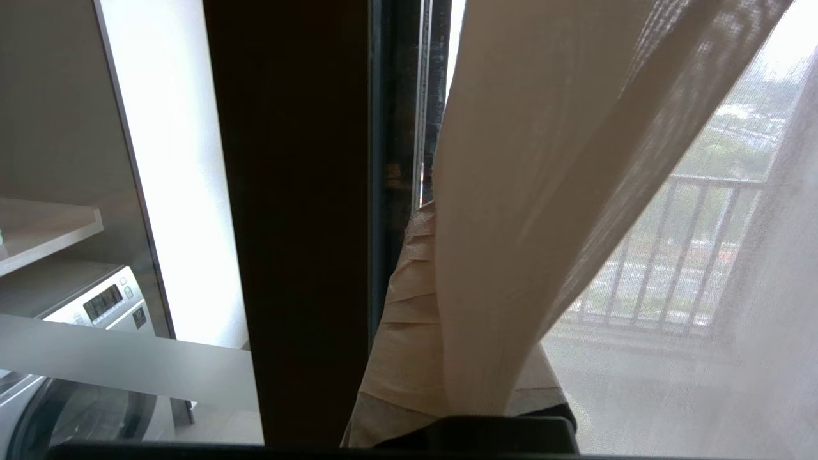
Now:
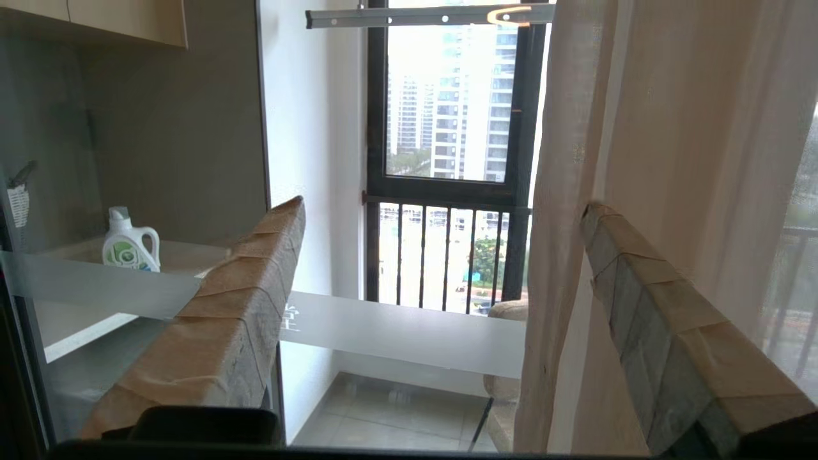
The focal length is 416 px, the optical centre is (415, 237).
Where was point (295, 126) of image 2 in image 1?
[165, 67]
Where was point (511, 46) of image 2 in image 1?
out of view
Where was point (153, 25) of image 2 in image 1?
out of view
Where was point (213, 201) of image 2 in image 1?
[70, 155]
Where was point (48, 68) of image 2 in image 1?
out of view
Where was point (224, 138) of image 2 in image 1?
[69, 81]
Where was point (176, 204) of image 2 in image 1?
[28, 158]
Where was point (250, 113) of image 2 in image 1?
[93, 51]
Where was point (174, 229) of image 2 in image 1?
[33, 187]
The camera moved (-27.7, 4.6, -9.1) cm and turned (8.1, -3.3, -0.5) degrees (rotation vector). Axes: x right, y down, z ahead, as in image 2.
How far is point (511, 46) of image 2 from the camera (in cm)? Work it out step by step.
Same point in image 1: out of view, so can't triangulate
Estimated depth ~ 170.1 cm
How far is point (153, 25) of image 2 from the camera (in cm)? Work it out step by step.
Same point in image 1: out of view, so can't triangulate
Estimated depth ~ 115.8 cm
